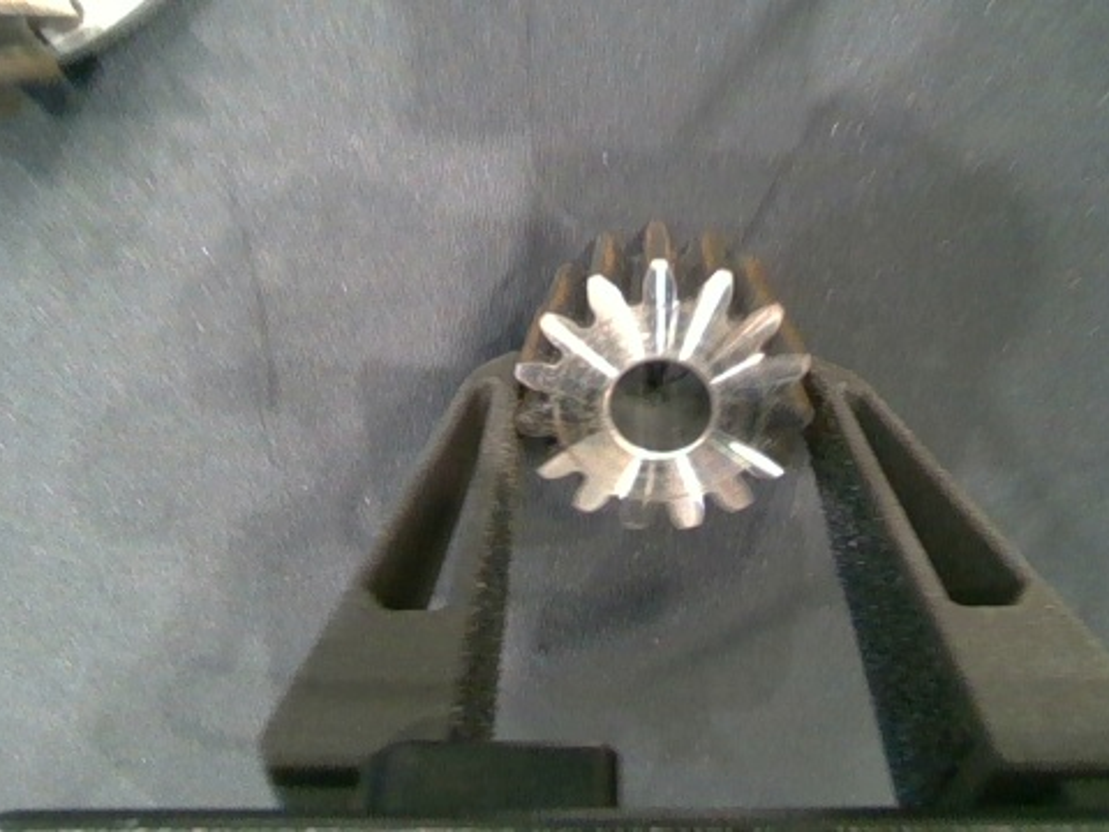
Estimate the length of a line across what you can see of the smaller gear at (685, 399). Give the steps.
True span ≈ 3.3 cm
Edges: (541, 362), (765, 420)
Span in pixels = √((765 - 541)² + (420 - 362)²) = 231 px
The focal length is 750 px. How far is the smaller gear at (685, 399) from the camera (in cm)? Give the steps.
Depth = focal length · true span / span in pixels = 750 · 3.3 / 231 = 10.7 cm
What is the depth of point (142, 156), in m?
0.120
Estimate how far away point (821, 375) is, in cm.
11.0
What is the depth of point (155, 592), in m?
0.162
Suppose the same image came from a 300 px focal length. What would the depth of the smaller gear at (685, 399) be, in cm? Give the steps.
Depth = focal length · true span / span in pixels = 300 · 3.3 / 231 = 4.3 cm
